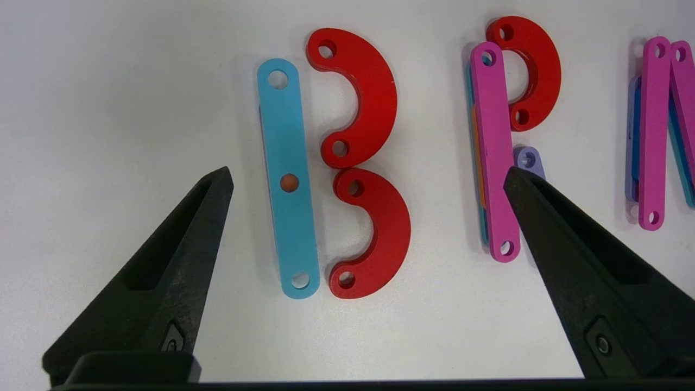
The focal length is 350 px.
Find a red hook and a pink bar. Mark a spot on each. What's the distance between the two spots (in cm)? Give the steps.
Red hook: at (355, 60), depth ≈ 18.3 cm
Pink bar: at (488, 74), depth ≈ 20.0 cm
Gap across the image ≈ 7.7 cm
Depth gap = 20.0 − 18.3 = 1.7 cm
Total distance = √(gap across the image² + depth gap²) = √(7.7² + 1.7²) = 7.9 cm
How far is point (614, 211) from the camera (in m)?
0.248
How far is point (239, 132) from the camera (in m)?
0.177
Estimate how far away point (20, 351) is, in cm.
15.9
